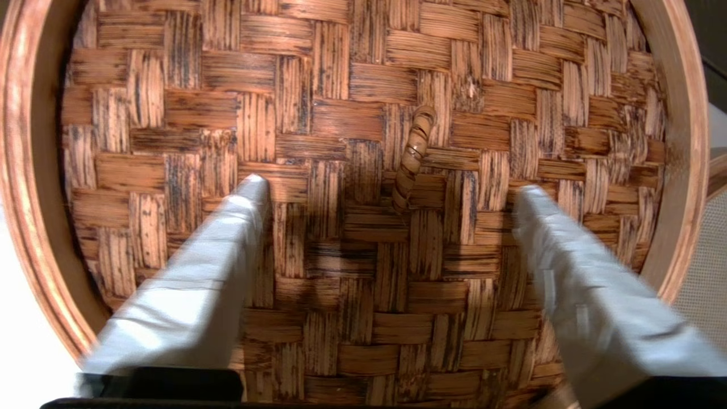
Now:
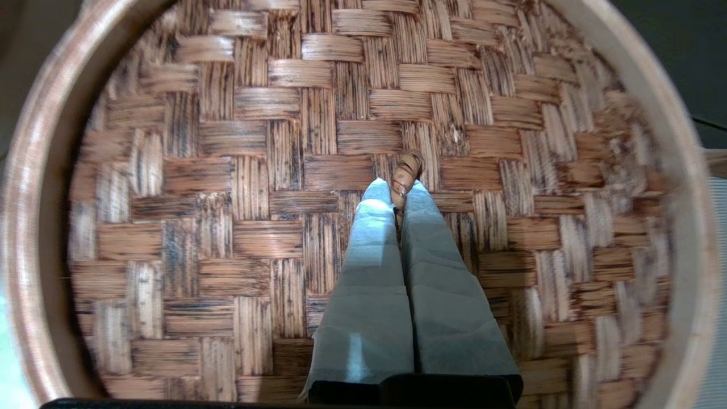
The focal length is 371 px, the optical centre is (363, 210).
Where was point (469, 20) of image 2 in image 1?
out of view
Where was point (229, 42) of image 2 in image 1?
out of view
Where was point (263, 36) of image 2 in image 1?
out of view
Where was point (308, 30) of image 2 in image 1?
out of view
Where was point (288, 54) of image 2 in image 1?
out of view
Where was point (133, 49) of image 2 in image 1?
out of view
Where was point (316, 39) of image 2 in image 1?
out of view
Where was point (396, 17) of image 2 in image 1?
out of view
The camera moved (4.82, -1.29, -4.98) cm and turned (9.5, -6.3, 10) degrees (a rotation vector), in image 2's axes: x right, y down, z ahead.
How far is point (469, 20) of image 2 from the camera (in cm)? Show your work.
Same point in image 1: out of view, so can't triangulate
Estimated depth ~ 16.4 cm
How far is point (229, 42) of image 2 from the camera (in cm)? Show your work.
Same point in image 1: out of view, so can't triangulate
Estimated depth ~ 15.5 cm
